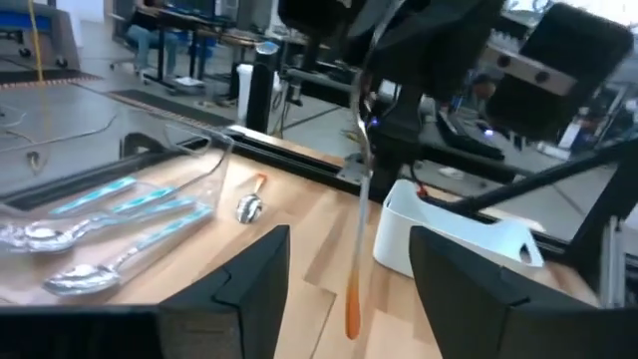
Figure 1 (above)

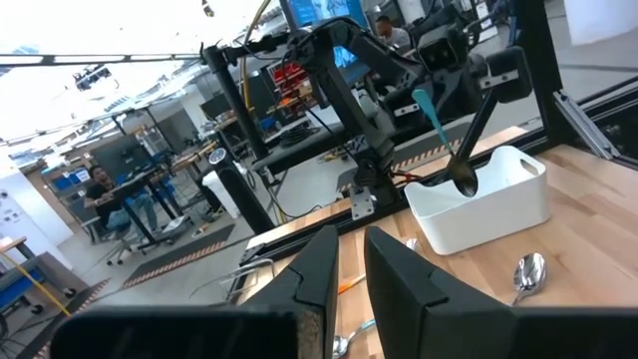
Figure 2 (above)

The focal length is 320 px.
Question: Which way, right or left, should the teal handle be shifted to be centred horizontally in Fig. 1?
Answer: Right

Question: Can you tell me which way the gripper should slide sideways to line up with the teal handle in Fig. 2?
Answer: Right

